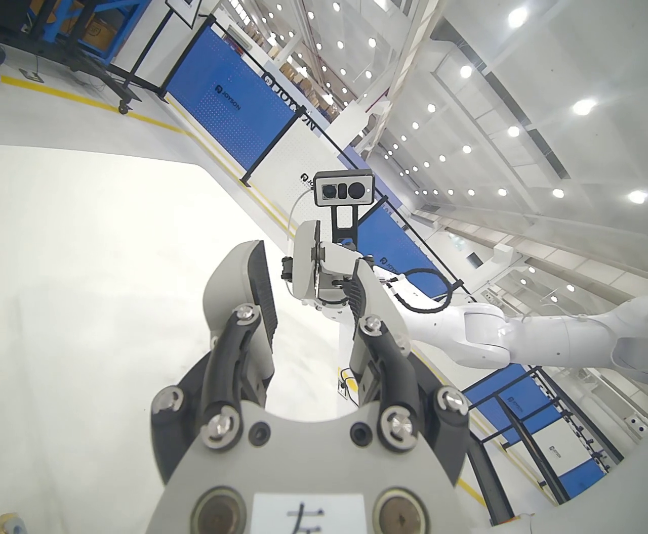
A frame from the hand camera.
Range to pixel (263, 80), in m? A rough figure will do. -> 2.68
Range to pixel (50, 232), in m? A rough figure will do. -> 0.24
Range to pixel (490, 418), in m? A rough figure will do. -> 4.25
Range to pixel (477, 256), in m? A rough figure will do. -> 6.02
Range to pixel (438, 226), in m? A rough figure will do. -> 6.70
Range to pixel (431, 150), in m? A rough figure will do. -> 6.28
